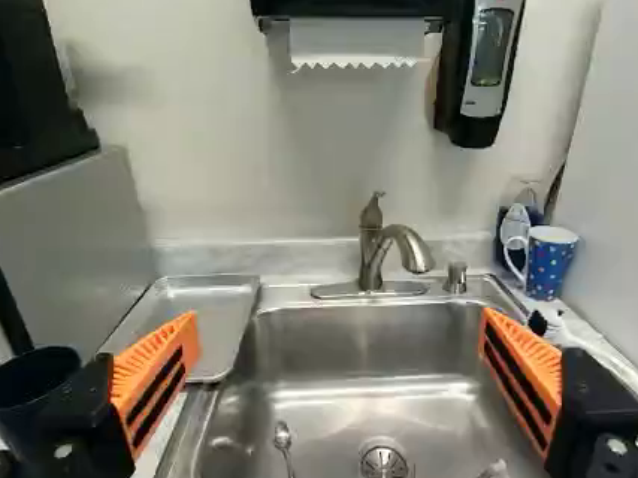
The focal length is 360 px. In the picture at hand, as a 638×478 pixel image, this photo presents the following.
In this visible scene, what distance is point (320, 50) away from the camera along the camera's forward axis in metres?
0.525

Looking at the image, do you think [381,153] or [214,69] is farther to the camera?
[381,153]

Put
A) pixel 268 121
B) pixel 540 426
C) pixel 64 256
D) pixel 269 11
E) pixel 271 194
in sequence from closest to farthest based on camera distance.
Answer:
1. pixel 540 426
2. pixel 269 11
3. pixel 64 256
4. pixel 268 121
5. pixel 271 194

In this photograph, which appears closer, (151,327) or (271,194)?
(151,327)

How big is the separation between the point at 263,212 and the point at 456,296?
472 mm

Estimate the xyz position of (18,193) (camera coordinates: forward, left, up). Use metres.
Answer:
(0.449, 0.366, 0.056)

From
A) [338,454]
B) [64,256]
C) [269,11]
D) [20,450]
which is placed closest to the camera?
[20,450]

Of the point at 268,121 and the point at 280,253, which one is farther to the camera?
the point at 280,253

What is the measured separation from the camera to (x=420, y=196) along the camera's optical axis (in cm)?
82.0

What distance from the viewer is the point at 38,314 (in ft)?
1.561

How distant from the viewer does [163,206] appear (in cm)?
81.8

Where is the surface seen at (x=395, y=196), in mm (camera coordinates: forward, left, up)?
(819, -177, 98)

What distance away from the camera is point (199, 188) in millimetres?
803

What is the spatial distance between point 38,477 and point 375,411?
0.734 meters

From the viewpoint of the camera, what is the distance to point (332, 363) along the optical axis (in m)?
0.785

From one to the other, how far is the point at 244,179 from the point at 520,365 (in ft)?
2.390

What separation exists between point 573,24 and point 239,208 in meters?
0.782

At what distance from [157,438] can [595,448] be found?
528 millimetres

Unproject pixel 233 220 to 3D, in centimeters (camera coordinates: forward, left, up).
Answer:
(83.4, 19.6, 4.3)

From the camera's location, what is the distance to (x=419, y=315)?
0.758 metres

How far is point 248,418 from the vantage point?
0.615m

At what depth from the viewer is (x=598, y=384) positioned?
0.375ft

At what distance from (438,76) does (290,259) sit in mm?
507
